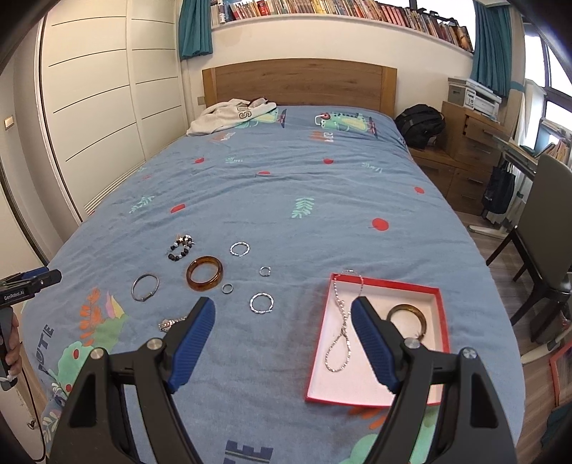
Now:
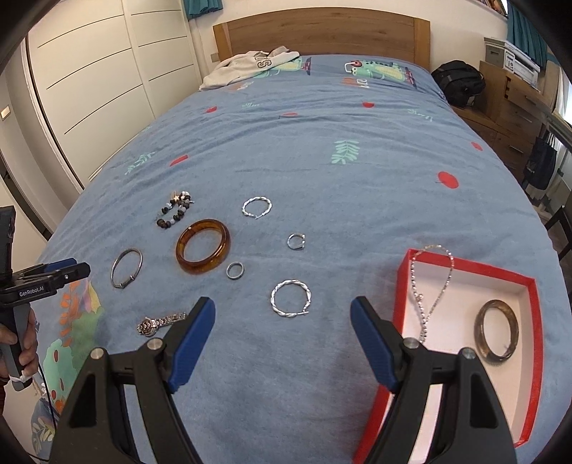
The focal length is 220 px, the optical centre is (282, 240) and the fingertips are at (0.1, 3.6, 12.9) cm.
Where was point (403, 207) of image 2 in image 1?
[338, 248]
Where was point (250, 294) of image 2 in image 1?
[237, 301]
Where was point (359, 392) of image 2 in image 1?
[304, 355]
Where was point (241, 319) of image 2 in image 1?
[232, 315]
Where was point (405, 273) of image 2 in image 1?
[328, 288]
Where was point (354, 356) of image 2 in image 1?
[300, 334]
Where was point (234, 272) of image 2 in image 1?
[227, 289]
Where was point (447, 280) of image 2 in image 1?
[360, 291]
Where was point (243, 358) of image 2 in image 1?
[234, 337]
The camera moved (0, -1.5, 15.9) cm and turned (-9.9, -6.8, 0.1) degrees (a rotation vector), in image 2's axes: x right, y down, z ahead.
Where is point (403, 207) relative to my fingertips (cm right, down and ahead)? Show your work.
Same point in image 1: (338, 248)
Lens distortion: too large to triangulate
Depth ≈ 27.1 cm
Right of the camera ≈ 16.9 cm
Down from the camera ≈ -4.6 cm
Offset = (right, down, depth) − fingertips = (16.9, -4.6, 27.1) − (0.1, 3.6, 12.9) = (16.8, -8.2, 14.2) cm
Between the fingers? no
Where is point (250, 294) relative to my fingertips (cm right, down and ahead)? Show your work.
Same point in image 1: (237, 301)
Lens distortion: too large to triangulate
Depth ≈ 22.0 cm
Right of the camera = (x − centre x) × depth / focal length = (250 − 282) × 22.0 / 220 = -3.2 cm
Down from the camera = (y − centre y) × depth / focal length = (294 − 240) × 22.0 / 220 = 5.4 cm
Offset = (right, down, depth) − fingertips = (-3.2, 5.4, 22.0) − (0.1, 3.6, 12.9) = (-3.3, 1.8, 9.1) cm
Between the fingers? no
